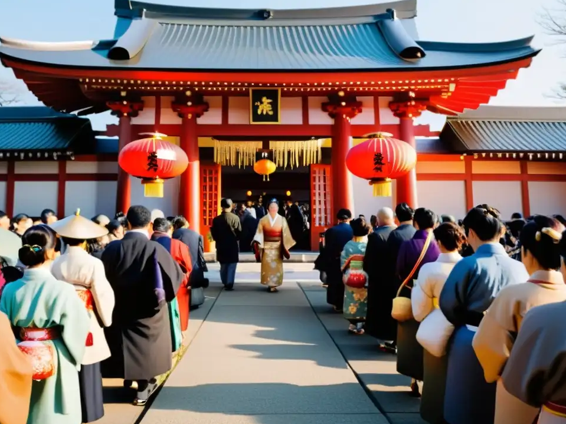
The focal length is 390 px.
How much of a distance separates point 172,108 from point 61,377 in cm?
790

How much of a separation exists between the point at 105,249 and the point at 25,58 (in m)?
6.78

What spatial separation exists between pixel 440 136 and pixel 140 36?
8562 mm

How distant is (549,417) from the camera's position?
1.47 metres

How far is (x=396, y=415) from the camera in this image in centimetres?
296

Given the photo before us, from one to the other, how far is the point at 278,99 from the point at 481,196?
6.24 m

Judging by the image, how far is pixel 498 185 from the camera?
35.6ft

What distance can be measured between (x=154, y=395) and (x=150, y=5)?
518 inches

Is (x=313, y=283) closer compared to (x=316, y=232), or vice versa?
(x=313, y=283)

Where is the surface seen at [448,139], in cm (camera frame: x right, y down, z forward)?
(456, -200, 1085)

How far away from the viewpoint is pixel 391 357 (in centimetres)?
429

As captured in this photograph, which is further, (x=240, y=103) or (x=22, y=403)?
(x=240, y=103)

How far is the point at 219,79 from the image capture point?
8231 millimetres

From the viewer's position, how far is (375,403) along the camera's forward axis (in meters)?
3.18

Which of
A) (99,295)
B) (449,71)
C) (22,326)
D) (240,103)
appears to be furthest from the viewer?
(240,103)

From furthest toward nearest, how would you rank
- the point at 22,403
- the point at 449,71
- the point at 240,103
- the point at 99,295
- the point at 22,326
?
the point at 240,103
the point at 449,71
the point at 99,295
the point at 22,326
the point at 22,403

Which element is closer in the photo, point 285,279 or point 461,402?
point 461,402

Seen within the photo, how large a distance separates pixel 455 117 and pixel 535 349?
11.4 m

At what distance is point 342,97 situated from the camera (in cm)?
930

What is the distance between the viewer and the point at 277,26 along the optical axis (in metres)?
12.3

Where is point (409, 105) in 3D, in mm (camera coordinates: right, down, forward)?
(3013, -2524, 9328)

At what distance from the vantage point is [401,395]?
3.34 m

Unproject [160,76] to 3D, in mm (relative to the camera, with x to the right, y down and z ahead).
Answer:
(-2536, -2816, 8074)
